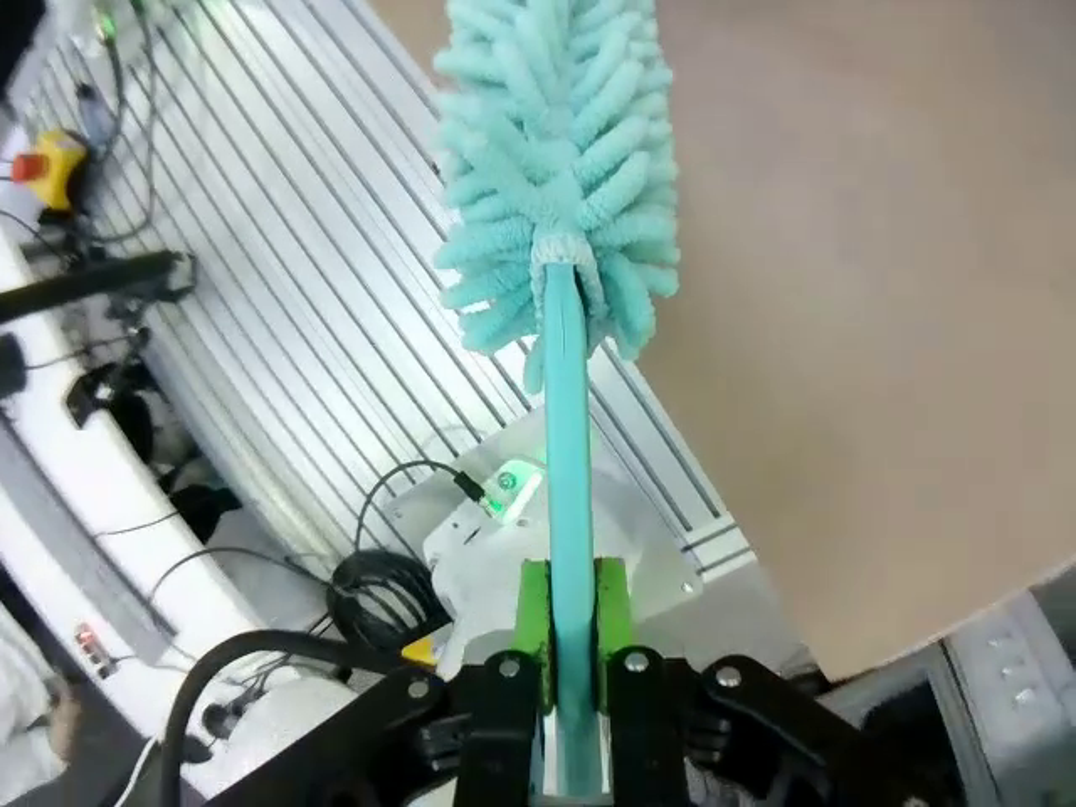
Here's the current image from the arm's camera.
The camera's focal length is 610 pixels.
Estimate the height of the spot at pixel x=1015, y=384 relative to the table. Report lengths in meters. Its height is 0.137 m.
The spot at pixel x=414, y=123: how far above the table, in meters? It's 0.000 m up.
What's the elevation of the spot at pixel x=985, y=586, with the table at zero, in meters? It's 0.135 m up.
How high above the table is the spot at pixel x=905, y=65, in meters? It's 0.137 m up.
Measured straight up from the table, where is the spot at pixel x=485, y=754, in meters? It's 0.435 m up.
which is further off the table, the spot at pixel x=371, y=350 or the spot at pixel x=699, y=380 The spot at pixel x=699, y=380 is higher.
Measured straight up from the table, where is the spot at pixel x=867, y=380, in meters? It's 0.137 m up.
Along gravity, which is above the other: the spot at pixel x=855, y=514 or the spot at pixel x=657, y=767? The spot at pixel x=657, y=767 is higher.
